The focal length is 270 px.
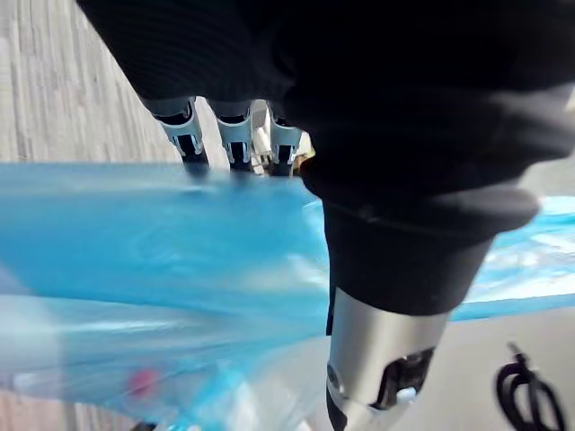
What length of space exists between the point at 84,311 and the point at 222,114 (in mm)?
101

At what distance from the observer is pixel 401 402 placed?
86mm

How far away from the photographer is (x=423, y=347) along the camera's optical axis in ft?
0.259

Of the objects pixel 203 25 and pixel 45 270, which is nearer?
pixel 203 25

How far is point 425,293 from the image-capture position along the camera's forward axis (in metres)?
0.067

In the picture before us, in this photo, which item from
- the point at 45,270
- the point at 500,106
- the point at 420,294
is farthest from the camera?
the point at 45,270

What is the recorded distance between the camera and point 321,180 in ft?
0.207

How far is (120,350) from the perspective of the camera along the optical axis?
0.421ft

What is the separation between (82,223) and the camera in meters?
0.108

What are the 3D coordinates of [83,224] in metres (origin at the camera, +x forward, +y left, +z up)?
(0.109, 0.084, 0.000)

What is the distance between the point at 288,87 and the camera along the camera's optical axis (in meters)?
0.061

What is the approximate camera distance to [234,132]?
0.394 ft

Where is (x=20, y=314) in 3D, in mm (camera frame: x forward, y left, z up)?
(109, 111, -37)

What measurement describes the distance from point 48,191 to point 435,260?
5.33 inches

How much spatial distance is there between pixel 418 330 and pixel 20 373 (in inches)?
7.17

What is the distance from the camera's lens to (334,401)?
3.38 inches

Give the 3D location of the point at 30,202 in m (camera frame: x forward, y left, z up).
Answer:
(0.103, 0.100, 0.008)

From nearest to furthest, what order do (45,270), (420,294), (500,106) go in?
(500,106)
(420,294)
(45,270)

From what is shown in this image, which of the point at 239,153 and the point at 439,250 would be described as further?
the point at 239,153

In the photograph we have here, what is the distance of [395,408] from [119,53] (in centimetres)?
13.7

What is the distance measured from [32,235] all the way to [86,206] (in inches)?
0.84

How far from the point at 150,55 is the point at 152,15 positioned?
1.5 centimetres

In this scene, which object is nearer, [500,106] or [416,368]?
[500,106]
